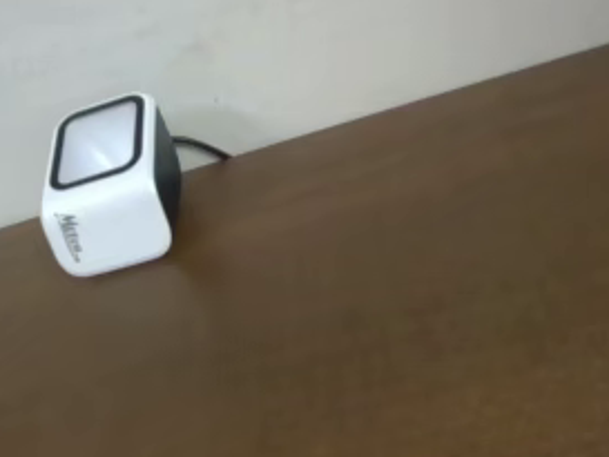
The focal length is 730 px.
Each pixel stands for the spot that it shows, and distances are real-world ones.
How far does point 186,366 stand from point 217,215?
0.17 meters

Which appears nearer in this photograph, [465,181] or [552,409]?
[552,409]

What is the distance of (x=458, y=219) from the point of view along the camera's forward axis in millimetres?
449

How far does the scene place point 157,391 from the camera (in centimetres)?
39.5

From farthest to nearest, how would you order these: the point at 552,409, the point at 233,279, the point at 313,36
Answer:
the point at 313,36
the point at 233,279
the point at 552,409

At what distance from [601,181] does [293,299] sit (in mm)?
195

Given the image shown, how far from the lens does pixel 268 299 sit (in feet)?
1.43

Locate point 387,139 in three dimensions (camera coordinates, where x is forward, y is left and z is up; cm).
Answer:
(57.3, -6.4, 7.0)

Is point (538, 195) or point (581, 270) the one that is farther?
point (538, 195)

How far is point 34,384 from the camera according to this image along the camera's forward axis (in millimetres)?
433

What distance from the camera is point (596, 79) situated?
55.2cm

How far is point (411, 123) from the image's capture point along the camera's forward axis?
0.58 metres

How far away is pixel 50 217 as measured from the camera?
504mm

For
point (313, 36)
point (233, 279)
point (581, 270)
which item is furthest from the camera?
point (313, 36)

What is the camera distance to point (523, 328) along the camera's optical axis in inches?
13.94

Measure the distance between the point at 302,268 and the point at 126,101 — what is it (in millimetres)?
211

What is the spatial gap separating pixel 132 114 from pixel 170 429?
0.873ft

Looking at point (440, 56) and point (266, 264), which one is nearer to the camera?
point (266, 264)

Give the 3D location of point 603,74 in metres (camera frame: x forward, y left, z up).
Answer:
(0.556, -0.223, 0.115)

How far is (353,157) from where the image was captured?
56.4 cm

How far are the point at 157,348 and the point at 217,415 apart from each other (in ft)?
0.27

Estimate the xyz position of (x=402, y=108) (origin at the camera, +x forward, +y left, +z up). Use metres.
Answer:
(0.615, -0.081, 0.101)

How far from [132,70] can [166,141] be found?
0.08 meters
